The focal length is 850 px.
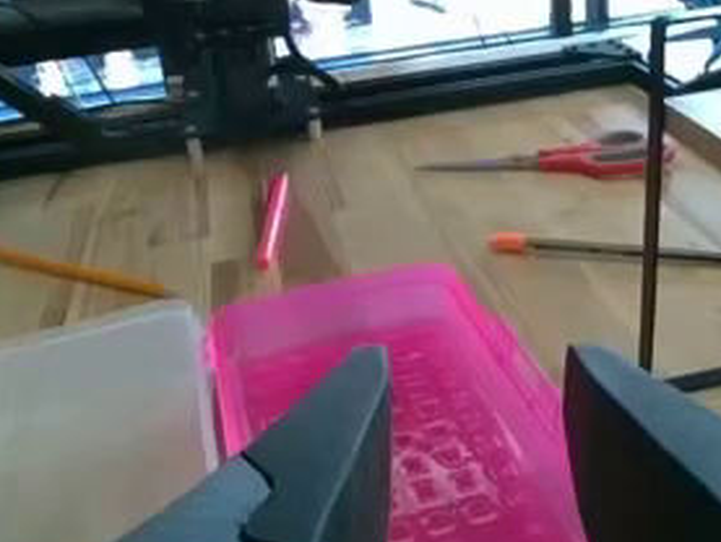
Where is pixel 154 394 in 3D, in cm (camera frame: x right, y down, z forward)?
(-10.4, 6.3, 43.9)

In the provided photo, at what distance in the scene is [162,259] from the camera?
0.58 m

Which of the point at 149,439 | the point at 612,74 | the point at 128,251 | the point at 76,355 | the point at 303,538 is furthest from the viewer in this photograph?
the point at 612,74

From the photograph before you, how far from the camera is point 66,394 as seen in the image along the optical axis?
1.451 feet

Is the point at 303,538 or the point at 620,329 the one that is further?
the point at 620,329

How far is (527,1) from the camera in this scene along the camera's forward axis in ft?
10.98

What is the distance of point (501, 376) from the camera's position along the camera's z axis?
0.41m

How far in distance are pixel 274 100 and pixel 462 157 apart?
0.18m

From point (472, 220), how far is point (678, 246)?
0.457 feet

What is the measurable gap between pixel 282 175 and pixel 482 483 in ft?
1.20

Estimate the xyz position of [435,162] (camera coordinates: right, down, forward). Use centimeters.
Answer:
(6.2, -8.8, 67.9)

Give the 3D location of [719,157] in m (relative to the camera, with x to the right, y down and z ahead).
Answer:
(0.130, -0.041, 0.294)

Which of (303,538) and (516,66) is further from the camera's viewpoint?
(516,66)

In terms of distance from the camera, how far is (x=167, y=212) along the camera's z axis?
0.65 meters

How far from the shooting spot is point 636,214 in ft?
1.85

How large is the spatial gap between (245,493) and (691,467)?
0.04 meters

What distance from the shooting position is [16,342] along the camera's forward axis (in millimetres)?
437

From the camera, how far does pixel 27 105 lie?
28.69 inches

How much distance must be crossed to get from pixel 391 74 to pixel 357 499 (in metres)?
0.81

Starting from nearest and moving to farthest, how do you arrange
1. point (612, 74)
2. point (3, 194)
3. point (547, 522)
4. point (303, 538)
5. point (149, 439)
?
point (303, 538) → point (547, 522) → point (149, 439) → point (3, 194) → point (612, 74)

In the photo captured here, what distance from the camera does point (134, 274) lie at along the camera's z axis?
0.57 m

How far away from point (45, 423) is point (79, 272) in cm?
16.5

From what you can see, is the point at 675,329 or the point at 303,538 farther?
the point at 675,329
